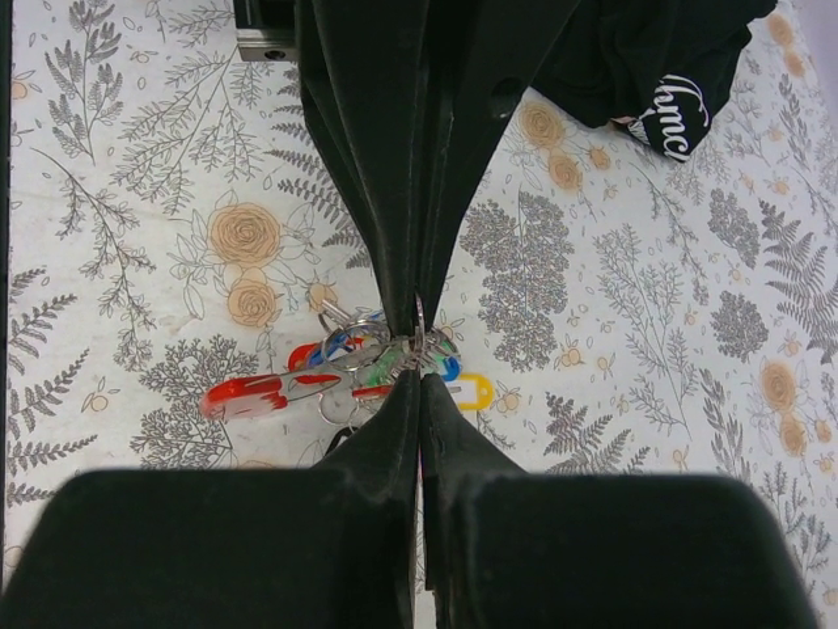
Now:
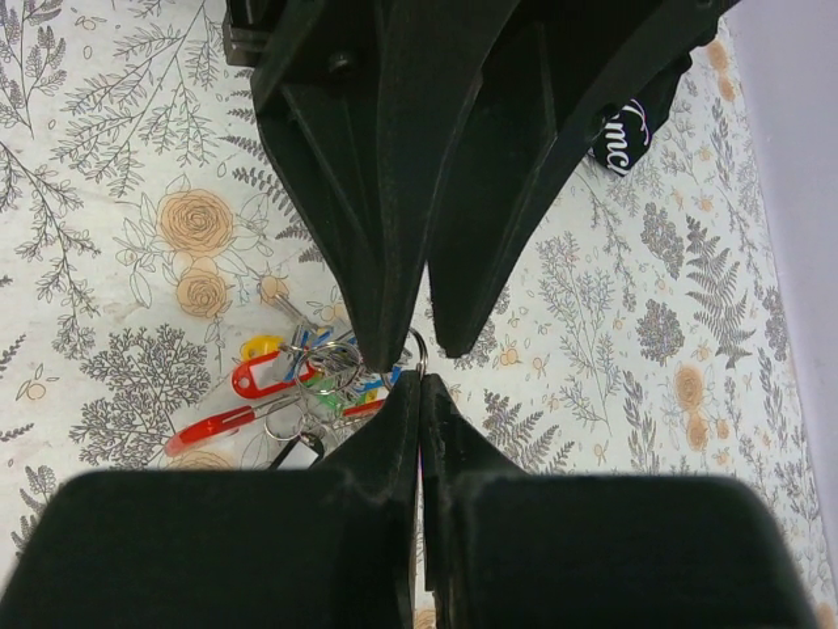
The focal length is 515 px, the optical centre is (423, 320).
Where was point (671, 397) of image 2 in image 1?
[757, 397]
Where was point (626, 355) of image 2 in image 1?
[702, 352]
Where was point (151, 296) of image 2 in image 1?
[203, 308]
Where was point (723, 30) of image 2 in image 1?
[784, 3]
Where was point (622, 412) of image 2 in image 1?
[702, 413]
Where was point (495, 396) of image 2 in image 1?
[558, 399]
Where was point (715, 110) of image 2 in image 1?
[783, 87]
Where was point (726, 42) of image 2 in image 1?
[789, 16]
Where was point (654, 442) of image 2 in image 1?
[741, 446]
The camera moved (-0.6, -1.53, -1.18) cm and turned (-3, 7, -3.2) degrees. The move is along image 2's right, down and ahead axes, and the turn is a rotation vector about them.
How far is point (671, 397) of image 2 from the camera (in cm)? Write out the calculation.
Match in image 1: (757, 397)
Lens distortion: small
Without the rotation = (757, 397) rotated by (3, -7, 3.2) degrees = (668, 381)
Disparity in y = 381 − 397 = -16 px
Pixels from centre = 381 − 320 = 61 px
Depth = (focal length × move down − pixels from centre × move ahead) ÷ disparity = (515 × (-1.53) − 61 × (-1.18)) ÷ (-16) = (-787.95 − (-71.98)) ÷ (-16) = -715.97 ÷ (-16) = 44.7 cm
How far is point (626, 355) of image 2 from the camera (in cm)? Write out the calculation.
Match in image 1: (702, 352)
Lens distortion: small
Without the rotation = (702, 352) rotated by (3, -7, 3.2) degrees = (623, 337)
Disparity in y = 337 − 355 = -18 px
Pixels from centre = 337 − 320 = 17 px
Depth = (focal length × move down − pixels from centre × move ahead) ÷ disparity = (515 × (-1.53) − 17 × (-1.18)) ÷ (-18) = (-787.95 − (-20.06)) ÷ (-18) = -767.89 ÷ (-18) = 42.7 cm
